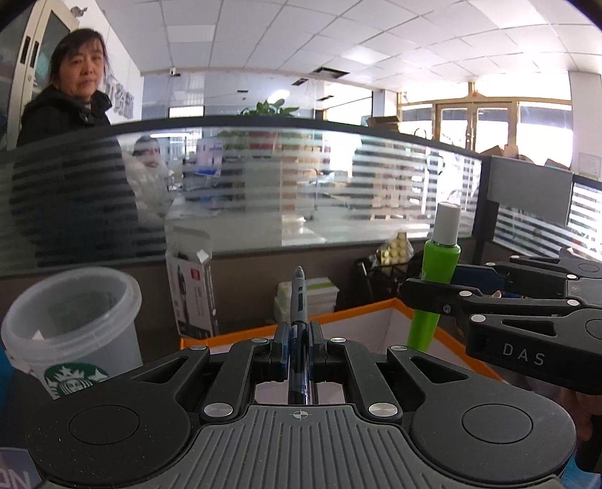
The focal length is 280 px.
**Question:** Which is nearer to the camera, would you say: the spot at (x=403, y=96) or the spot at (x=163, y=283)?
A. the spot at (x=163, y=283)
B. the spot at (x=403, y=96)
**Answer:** A

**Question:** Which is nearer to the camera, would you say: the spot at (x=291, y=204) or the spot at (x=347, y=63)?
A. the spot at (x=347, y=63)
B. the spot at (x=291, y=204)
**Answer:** B

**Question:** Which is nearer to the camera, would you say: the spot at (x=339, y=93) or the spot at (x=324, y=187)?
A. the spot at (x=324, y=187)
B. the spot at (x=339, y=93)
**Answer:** A

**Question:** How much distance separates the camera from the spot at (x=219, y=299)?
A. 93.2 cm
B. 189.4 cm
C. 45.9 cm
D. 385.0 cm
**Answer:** C

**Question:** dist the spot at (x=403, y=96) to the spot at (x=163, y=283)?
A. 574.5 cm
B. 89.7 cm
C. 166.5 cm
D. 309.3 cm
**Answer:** A

